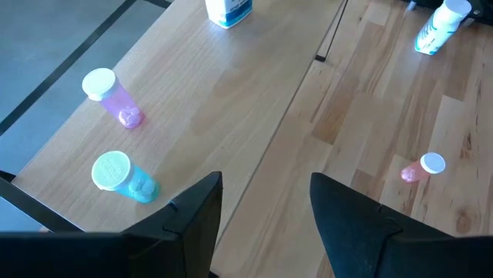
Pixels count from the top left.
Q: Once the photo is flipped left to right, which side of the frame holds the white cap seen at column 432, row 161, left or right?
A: Left
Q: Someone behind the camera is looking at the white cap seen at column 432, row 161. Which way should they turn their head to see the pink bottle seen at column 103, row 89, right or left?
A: Left
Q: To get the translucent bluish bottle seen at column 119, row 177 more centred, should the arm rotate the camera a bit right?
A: No
